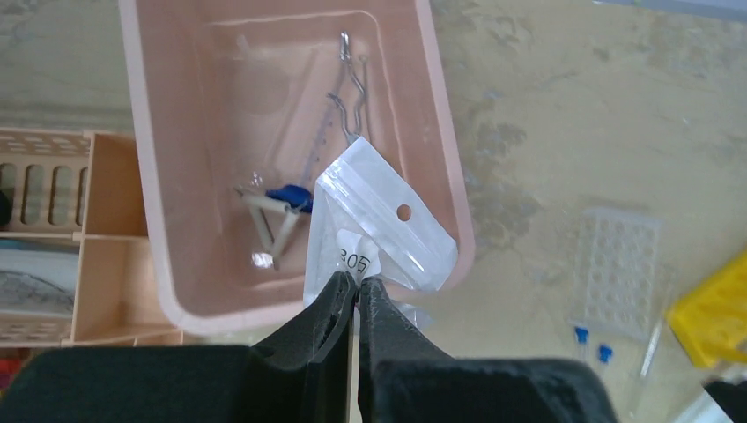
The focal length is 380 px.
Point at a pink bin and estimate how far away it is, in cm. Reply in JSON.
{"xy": [229, 101], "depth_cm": 39.1}
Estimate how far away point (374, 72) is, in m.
0.417
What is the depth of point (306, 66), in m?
0.408
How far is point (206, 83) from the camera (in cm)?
37.0
